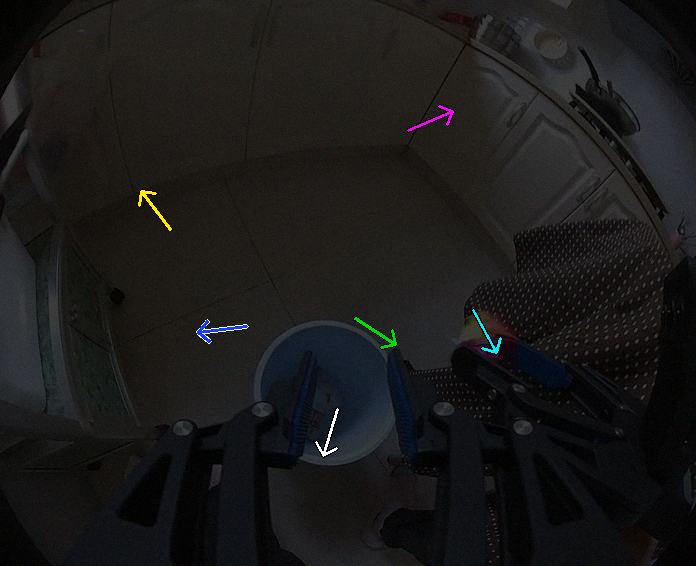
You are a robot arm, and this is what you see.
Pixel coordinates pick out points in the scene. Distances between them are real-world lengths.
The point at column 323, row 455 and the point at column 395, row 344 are 45.1 cm apart.
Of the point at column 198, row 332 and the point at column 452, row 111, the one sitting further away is the point at column 452, row 111.
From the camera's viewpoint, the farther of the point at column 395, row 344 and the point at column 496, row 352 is the point at column 395, row 344.
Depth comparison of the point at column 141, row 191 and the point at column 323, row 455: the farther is the point at column 141, row 191.
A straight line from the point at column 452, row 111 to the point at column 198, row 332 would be 131.8 cm long.
